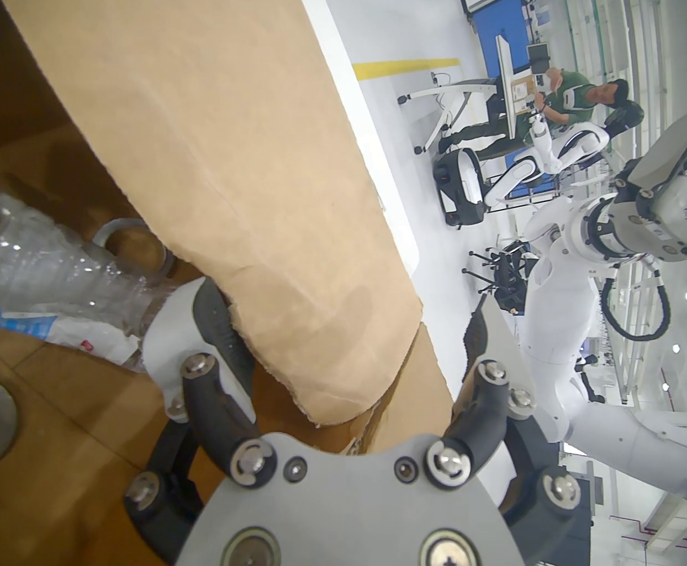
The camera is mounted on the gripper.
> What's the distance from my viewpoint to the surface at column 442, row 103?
In this image, the depth of the surface at column 442, row 103 is roughly 265 cm.
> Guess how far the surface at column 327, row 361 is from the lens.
Relative to the camera, the surface at column 327, row 361 sits at a depth of 14 cm.
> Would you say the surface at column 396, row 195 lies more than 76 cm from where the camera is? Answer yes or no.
no
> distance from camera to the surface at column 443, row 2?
From the viewpoint of this photo, the surface at column 443, row 2 is 327 cm away.
